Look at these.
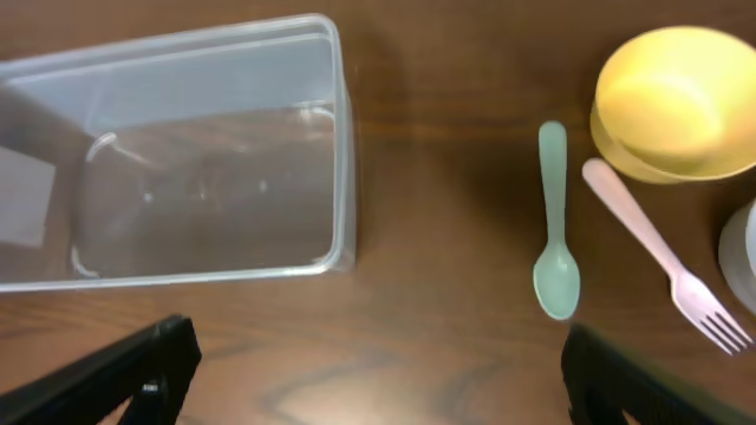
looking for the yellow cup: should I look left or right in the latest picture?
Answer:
right
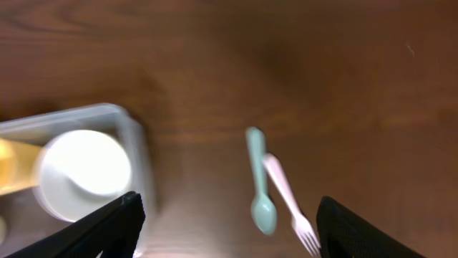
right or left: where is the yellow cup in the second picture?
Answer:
left
